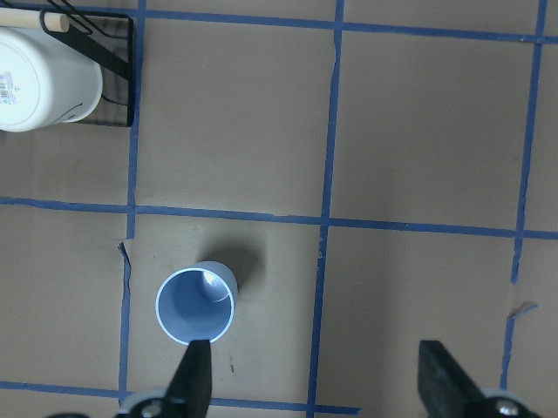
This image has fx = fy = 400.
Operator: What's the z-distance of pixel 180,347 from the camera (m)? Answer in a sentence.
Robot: Relative to the camera, pixel 180,347 sits at a depth of 0.513 meters.
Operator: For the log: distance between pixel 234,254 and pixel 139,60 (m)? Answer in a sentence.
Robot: The straight-line distance between pixel 234,254 and pixel 139,60 is 0.264 meters.
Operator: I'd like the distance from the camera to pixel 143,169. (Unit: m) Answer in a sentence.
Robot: Pixel 143,169 is at a depth of 0.500 meters.
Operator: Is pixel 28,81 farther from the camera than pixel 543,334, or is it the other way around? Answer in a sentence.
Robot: Comparing pixel 28,81 with pixel 543,334, the object at greater depth is pixel 543,334.
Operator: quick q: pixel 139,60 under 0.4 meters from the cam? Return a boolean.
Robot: False
